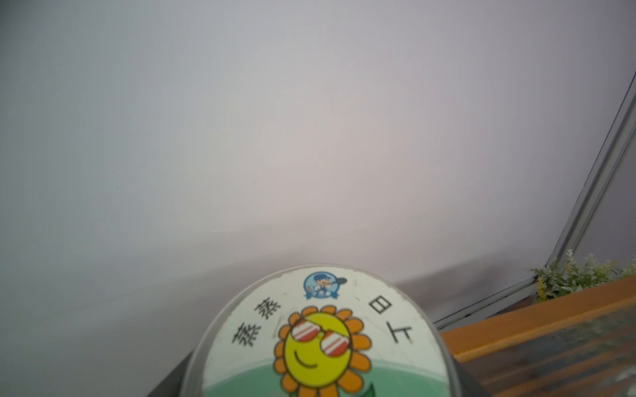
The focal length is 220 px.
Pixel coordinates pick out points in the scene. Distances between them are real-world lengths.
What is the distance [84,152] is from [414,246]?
40.8 centimetres

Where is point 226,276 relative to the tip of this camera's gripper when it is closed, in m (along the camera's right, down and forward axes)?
(-0.112, 0.019, 0.177)

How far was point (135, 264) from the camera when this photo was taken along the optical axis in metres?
0.229

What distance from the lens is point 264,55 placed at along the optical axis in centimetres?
19.8

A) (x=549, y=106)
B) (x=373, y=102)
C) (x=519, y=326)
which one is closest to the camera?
(x=519, y=326)

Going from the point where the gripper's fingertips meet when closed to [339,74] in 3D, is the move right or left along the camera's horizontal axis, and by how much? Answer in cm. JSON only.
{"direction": "right", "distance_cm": 2.1}

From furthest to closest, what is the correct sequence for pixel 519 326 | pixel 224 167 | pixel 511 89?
pixel 511 89, pixel 224 167, pixel 519 326

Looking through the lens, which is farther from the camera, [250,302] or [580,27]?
[580,27]

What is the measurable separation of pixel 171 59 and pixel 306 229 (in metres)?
0.199

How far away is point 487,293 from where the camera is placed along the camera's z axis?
1.703 ft

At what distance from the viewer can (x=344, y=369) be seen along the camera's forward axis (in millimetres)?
67

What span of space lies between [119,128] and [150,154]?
0.027 metres

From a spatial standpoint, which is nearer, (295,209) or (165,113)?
(165,113)

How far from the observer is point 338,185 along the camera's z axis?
27.6cm

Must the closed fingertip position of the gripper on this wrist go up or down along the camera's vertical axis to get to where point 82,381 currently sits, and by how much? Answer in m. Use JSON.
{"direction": "down", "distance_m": 0.131}

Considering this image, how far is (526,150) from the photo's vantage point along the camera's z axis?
0.373m

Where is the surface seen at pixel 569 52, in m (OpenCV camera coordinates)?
(0.366, -0.224, 0.326)

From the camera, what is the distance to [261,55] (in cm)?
19.8

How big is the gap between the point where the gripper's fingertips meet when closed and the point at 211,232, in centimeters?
19.2

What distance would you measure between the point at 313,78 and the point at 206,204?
6.34 inches

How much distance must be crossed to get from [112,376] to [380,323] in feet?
1.198

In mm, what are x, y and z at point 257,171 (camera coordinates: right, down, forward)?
(-64, -43, 236)

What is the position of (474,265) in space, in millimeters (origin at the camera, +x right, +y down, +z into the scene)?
(313, 93, 448)

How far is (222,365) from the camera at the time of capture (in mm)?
70

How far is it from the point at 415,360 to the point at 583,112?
57.5cm

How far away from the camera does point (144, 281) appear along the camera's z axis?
24.0 cm

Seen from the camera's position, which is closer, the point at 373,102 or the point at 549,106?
the point at 373,102
